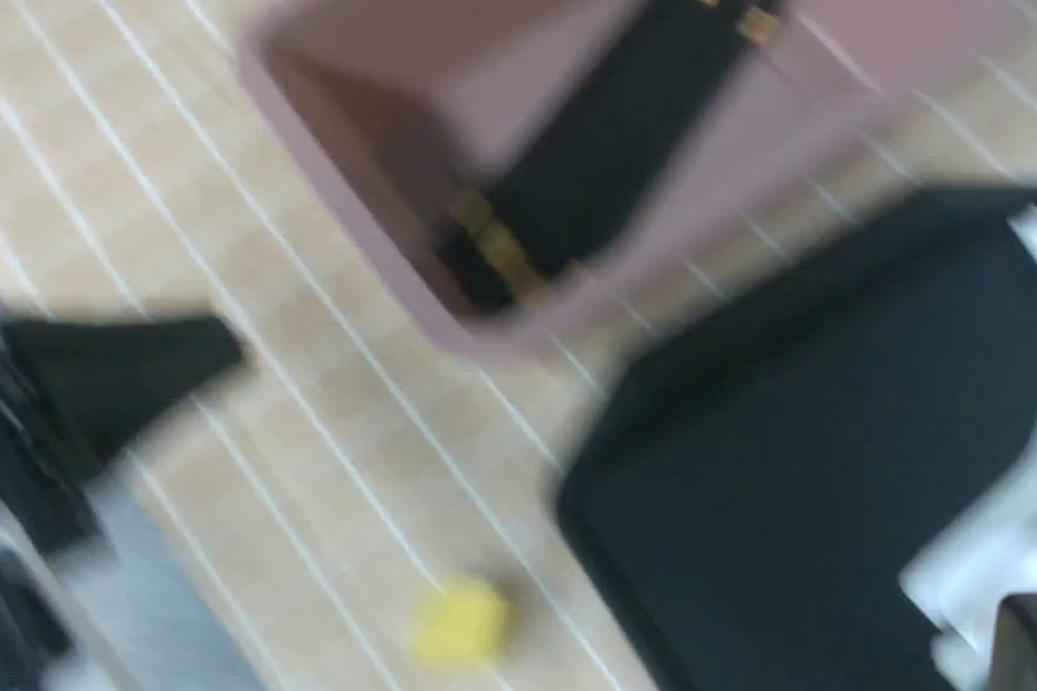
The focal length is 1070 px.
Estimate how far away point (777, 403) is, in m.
0.513
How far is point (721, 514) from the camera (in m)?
0.497
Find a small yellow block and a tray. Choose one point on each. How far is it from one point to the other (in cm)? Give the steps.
Small yellow block: pixel (460, 623), depth ≈ 46.3 cm
Tray: pixel (807, 489), depth ≈ 49.8 cm
Offset across the image ≈ 16.5 cm
Depth offset = 49.8 - 46.3 = 3.5 cm
Straight-line distance = √(offset across the image² + depth offset²) = √(16.5² + 3.5²) = 16.9 cm
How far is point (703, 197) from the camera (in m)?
0.547
